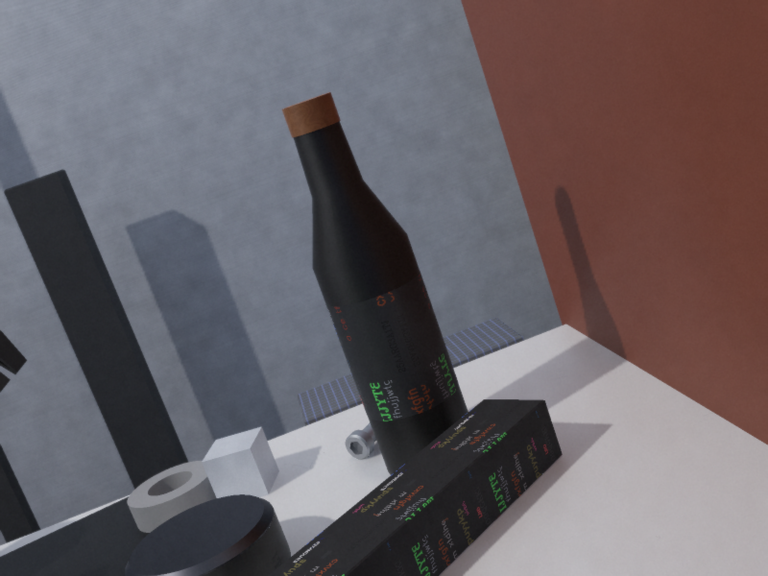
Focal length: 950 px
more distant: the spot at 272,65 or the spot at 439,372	The spot at 272,65
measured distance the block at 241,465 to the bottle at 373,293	16.2 cm
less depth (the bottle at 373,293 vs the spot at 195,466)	The bottle at 373,293
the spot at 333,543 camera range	45.0 cm
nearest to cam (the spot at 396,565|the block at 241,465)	The spot at 396,565
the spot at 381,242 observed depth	54.2 cm
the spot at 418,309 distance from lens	55.5 cm
